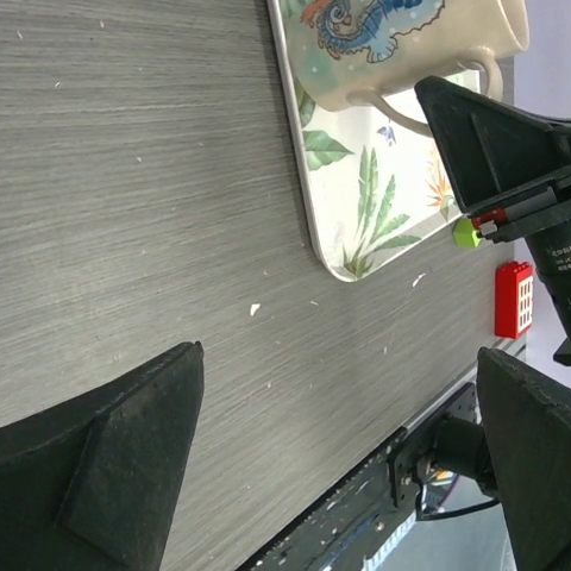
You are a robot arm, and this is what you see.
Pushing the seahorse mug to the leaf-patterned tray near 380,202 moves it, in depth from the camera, farther
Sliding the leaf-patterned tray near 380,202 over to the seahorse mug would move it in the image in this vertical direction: up.
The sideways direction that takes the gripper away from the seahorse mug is left.
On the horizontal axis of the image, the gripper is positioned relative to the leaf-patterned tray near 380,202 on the left.
